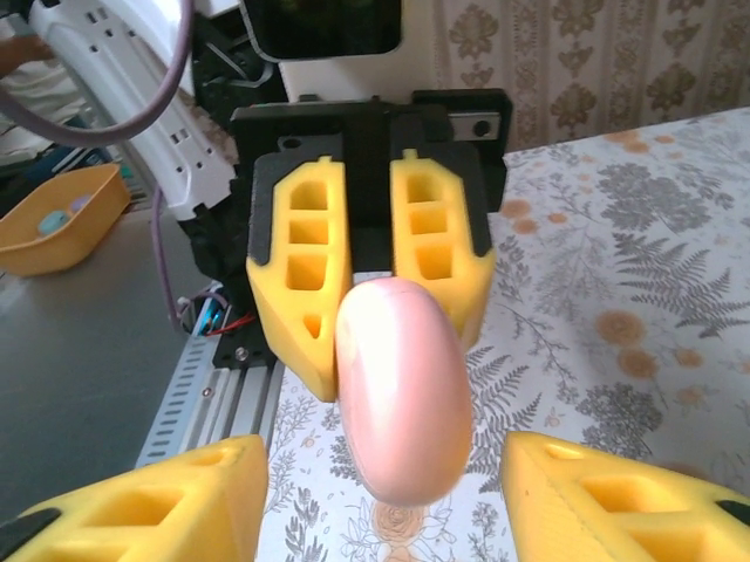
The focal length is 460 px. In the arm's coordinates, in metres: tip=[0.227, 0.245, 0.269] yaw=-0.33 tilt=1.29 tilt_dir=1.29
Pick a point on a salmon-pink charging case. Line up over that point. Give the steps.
Salmon-pink charging case: at (404, 392)
Going straight down, the gripper lands at: (384, 454)
Gap right in the image ≈ 0.007 m
Gap up in the image ≈ 0.000 m
Image right, in the arm's axes = (cos(yaw), sin(yaw)) = (cos(-0.33), sin(-0.33)) = (0.946, -0.324)
Image up, in the arm's axes = (-sin(yaw), cos(yaw)) = (0.324, 0.946)
Move = gap right × image right + gap up × image up = 0.007 × (0.946, -0.324) + 0.000 × (0.324, 0.946) = (0.007, -0.002) m
Target = tip + move = (0.227, 0.245) + (0.007, -0.002) = (0.234, 0.243) m
Length of the move = √(0.007² + (-0.002)²) = 0.007 m
Lined up before moving (within 0.02 m)? 0.007 < 0.02, so yes
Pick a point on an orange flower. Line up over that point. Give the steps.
Orange flower: at (636, 363)
Going straight down, the gripper lands at: (384, 454)
Gap right in the image ≈ 0.172 m
Gap up in the image ≈ 0.191 m
Image right, in the arm's axes = (cos(yaw), sin(yaw)) = (cos(-0.33), sin(-0.33)) = (0.946, -0.324)
Image up, in the arm's axes = (-sin(yaw), cos(yaw)) = (0.324, 0.946)
Move = gap right × image right + gap up × image up = 0.172 × (0.946, -0.324) + 0.191 × (0.324, 0.946) = (0.225, 0.125) m
Target = tip + move = (0.227, 0.245) + (0.225, 0.125) = (0.452, 0.370) m
Length of the move = √(0.225² + 0.125²) = 0.257 m
Lined up before moving (within 0.02 m)? 0.257 ≥ 0.02, so no
